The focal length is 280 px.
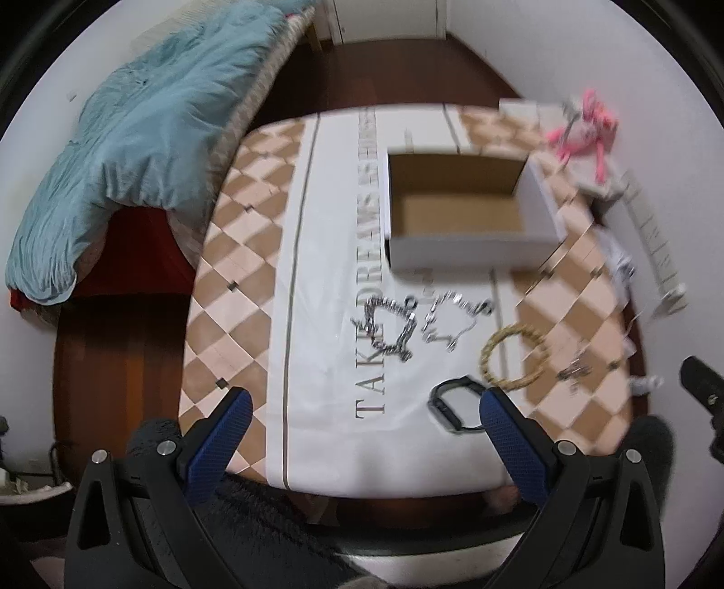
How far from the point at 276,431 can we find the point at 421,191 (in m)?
0.333

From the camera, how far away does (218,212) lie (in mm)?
369

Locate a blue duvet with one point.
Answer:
[136,150]

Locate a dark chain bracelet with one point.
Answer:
(392, 324)

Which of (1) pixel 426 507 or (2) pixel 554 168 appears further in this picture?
(1) pixel 426 507

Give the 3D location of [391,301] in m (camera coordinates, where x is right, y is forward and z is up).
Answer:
(0.028, 0.293, 0.007)

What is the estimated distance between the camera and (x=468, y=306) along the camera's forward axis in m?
0.282

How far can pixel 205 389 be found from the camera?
11.20 inches

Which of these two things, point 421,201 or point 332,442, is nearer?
point 332,442

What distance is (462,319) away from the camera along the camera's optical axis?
0.913ft

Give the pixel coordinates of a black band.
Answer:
(455, 410)

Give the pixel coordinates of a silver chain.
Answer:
[453, 320]

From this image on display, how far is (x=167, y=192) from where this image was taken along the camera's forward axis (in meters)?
0.336

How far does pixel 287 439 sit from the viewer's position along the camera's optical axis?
0.850 feet

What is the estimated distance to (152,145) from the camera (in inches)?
11.70

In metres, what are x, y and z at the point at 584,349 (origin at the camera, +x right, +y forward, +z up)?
(0.257, 0.246, -0.048)

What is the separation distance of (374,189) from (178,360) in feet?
2.804

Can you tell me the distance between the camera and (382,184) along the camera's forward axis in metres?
0.259

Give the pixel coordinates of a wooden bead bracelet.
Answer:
(514,358)

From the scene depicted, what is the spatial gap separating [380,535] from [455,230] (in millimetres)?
381

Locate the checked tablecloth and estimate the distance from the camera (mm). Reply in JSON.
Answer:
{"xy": [245, 281], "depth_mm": 322}

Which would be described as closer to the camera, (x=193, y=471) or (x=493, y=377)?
(x=193, y=471)

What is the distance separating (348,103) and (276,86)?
0.647m
